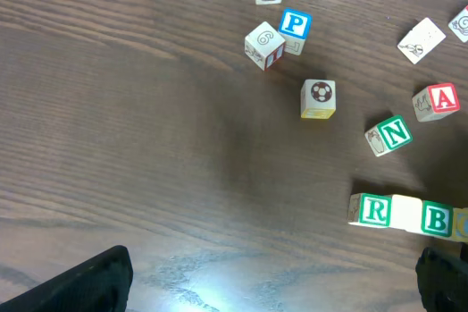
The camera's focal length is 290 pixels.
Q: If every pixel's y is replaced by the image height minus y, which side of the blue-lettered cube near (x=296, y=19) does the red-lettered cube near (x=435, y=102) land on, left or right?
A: right
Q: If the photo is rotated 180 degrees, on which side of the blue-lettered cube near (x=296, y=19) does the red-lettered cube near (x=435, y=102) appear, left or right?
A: left
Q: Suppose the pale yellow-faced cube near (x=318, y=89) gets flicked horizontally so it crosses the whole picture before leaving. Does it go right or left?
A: left
